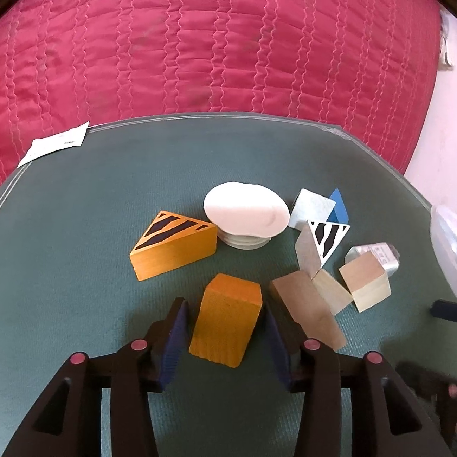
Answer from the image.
Consider the red quilted bed cover located at column 139, row 72. Is the white paper slip located at column 68, row 138 to its right or its left in the image?
=> left
Is the orange wooden block located at column 230, row 307 too wide for the fingers, given they open to 2.6 in? Reply YES or NO.
=> NO
Depth from the camera, the white paper slip located at column 68, row 138 as reference: is the orange wooden block located at column 230, row 307 closer or farther?
=> closer
Going by the image alone, is the orange wooden block located at column 230, row 307 on the right or the left of the white paper slip located at column 68, row 138?
=> right
If the white paper slip located at column 68, row 138 were slid to the orange wooden block located at column 230, row 307, which way would it move in the image, down or up?
=> down
Is the orange wooden block located at column 230, row 307 a place that the red quilted bed cover located at column 139, row 72 reaches by moving closer to the camera or farther from the camera?
=> closer
